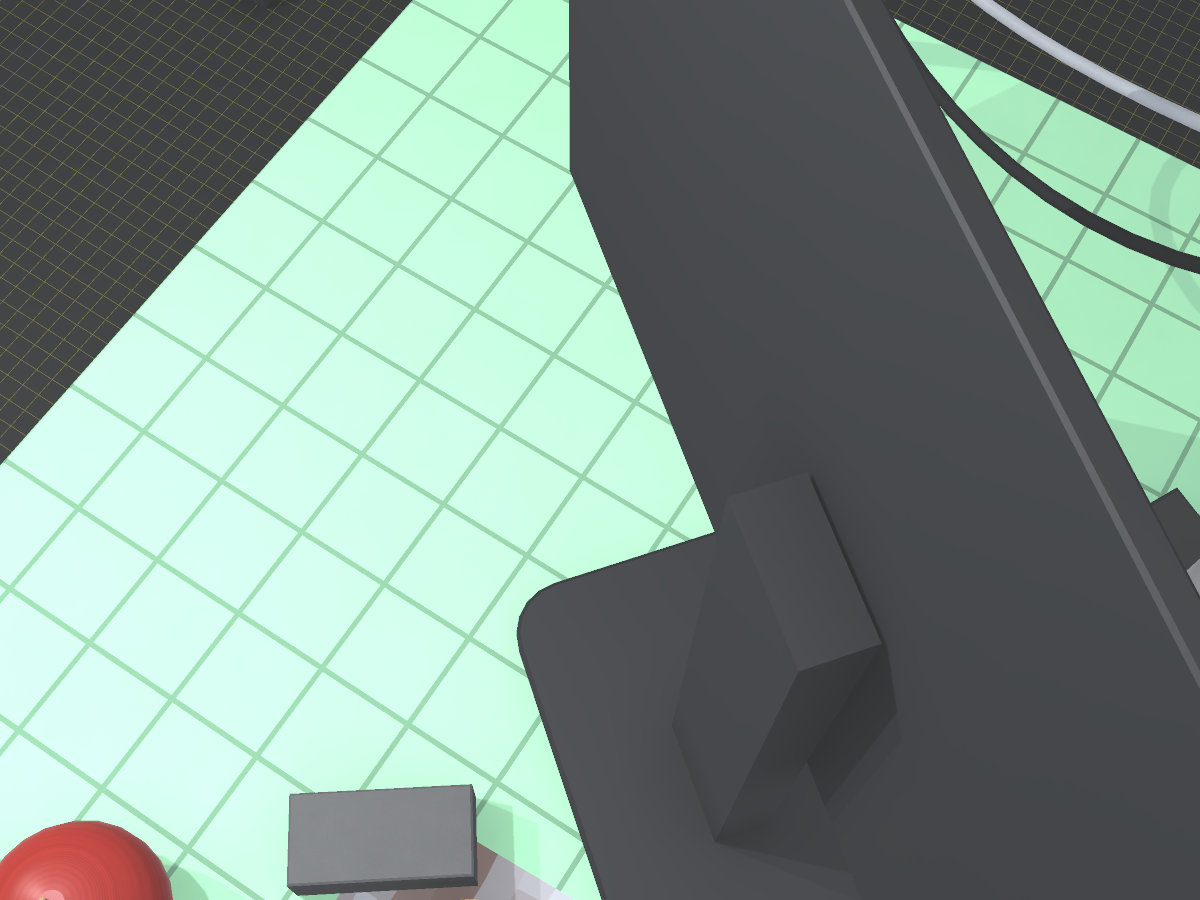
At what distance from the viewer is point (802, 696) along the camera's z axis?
0.448 m

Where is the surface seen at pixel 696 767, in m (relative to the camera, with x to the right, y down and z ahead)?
(0.042, 0.137, 0.649)

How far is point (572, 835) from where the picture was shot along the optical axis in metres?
0.672

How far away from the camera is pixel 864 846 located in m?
0.514

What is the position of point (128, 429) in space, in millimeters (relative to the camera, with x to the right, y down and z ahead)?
(-235, -10, 751)

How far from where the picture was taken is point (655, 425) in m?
0.757

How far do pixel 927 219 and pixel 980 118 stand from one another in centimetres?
56.7

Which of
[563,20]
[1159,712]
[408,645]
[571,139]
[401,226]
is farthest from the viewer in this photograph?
[563,20]

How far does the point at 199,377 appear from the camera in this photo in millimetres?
763

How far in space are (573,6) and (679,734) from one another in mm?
313

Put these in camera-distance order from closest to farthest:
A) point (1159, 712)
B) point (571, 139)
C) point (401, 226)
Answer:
point (1159, 712), point (571, 139), point (401, 226)

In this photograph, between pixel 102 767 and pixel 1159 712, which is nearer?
pixel 1159 712

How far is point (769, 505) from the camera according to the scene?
0.436m

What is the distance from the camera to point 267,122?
1.702m

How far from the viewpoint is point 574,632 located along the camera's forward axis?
701 millimetres

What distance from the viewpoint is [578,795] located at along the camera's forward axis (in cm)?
67.0

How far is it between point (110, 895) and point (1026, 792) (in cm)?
39.4

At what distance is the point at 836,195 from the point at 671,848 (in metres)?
0.387

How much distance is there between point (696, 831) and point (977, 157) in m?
0.402

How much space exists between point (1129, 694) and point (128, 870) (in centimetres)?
45.1

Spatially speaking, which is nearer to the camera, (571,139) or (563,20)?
(571,139)

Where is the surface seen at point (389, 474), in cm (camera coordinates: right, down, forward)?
(-10.4, 1.2, 74.3)
